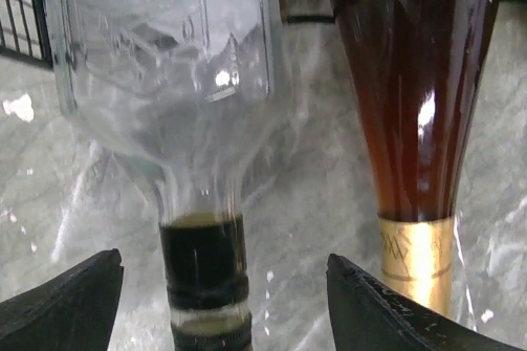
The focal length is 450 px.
How much reach is still needed along the approach axis to get level with the bottle seen at (414,2)?
Answer: 0.068 metres
What is the lateral distance, with direction, from the gripper tips to the bottle seen at (414,2)?
Answer: 0.063 metres to the right
